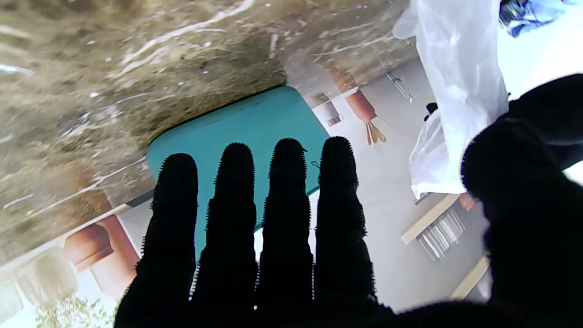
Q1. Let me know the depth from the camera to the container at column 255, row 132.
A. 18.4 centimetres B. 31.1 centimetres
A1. B

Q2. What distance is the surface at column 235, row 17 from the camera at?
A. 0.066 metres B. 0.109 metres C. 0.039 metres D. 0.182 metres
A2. D

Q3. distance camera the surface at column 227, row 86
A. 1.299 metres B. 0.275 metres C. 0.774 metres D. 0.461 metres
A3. B

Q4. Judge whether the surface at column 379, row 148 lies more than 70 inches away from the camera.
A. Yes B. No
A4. B

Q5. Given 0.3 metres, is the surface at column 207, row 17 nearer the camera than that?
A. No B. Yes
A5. B

